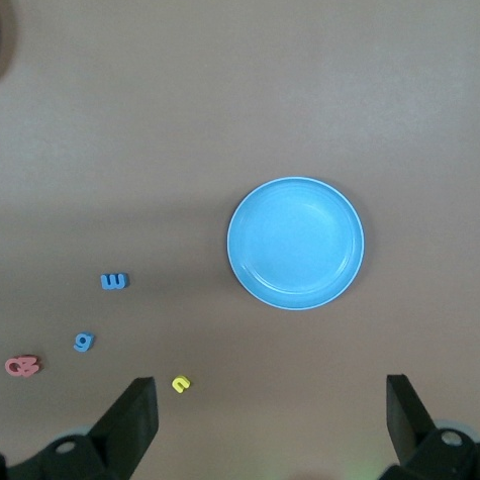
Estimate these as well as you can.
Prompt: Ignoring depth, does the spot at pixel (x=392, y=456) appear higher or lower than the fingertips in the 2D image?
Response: lower

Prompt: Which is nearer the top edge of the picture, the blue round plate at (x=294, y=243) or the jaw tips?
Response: the blue round plate at (x=294, y=243)

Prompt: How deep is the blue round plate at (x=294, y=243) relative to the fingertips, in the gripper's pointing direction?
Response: 0.423 metres

